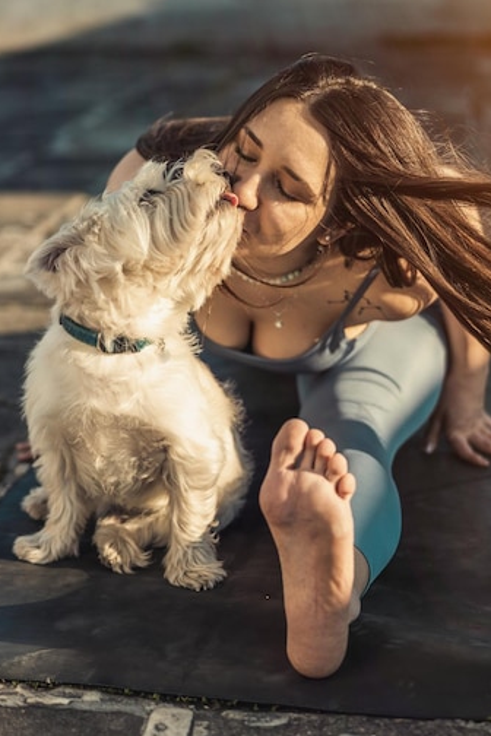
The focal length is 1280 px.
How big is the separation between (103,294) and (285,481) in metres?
0.66

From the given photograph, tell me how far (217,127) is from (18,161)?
5.14 metres

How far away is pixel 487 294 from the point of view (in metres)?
3.52

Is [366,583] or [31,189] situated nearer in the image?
[366,583]

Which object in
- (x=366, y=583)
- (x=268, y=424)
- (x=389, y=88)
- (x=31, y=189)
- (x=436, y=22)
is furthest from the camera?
(x=436, y=22)

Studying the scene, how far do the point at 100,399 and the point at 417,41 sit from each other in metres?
11.4

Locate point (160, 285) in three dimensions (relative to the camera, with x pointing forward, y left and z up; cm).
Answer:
(312, 21, 20)

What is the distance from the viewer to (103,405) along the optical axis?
317 centimetres

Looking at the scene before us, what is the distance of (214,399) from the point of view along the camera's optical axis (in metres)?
3.46

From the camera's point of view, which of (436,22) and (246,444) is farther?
(436,22)

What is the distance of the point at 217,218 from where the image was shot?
3.08 metres

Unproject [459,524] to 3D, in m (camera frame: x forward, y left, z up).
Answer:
(3.63, -0.60, -0.44)

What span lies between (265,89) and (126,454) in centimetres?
108

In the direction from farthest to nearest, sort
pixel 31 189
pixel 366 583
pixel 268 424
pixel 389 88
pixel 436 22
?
pixel 436 22
pixel 31 189
pixel 268 424
pixel 389 88
pixel 366 583

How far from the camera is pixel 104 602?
3220 mm

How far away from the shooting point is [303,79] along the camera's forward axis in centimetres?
348

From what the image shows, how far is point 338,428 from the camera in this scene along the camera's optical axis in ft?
11.9

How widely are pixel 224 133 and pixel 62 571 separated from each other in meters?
1.30

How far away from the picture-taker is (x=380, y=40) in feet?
45.3

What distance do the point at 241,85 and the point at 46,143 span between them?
300 centimetres

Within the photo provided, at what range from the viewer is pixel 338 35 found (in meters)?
13.9

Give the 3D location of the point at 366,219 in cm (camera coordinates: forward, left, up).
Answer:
(349, -33, 41)

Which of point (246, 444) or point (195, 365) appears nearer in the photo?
point (195, 365)
